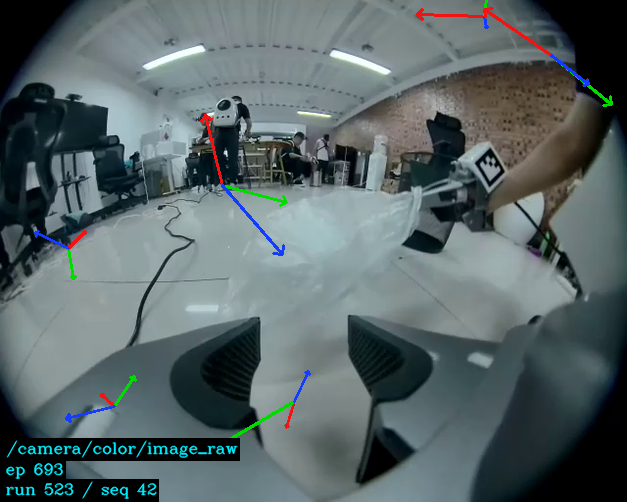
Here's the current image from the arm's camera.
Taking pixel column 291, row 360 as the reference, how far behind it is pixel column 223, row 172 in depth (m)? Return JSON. {"answer_m": 1.730}
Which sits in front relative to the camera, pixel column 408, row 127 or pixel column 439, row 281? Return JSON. {"answer": "pixel column 439, row 281"}
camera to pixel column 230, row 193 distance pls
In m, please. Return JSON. {"answer_m": 1.602}
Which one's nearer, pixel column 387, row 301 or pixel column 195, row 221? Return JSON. {"answer": "pixel column 387, row 301"}
